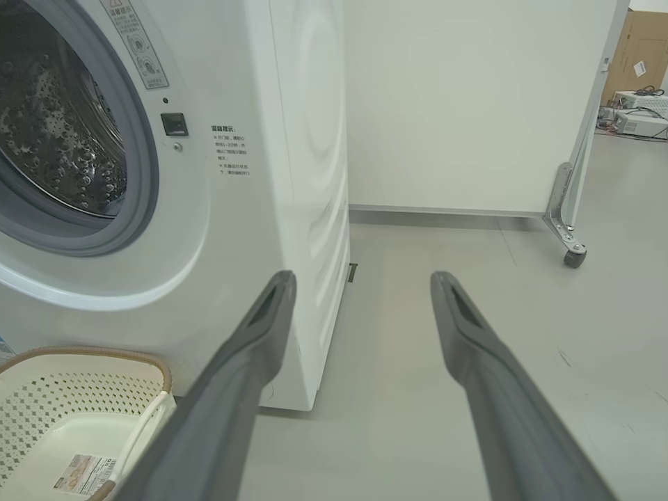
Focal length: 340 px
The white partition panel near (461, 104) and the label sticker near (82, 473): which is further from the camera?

The white partition panel.

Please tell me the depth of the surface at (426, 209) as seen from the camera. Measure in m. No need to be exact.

Roughly 1.08 m.

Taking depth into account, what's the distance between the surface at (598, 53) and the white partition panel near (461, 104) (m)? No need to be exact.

Roughly 0.33 m.

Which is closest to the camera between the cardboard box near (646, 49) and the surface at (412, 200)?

The surface at (412, 200).

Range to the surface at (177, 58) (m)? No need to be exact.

Roughly 0.30 m.

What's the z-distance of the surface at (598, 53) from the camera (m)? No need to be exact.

Roughly 0.81 m.

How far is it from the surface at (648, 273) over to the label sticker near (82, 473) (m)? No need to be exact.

Roughly 1.33 m.

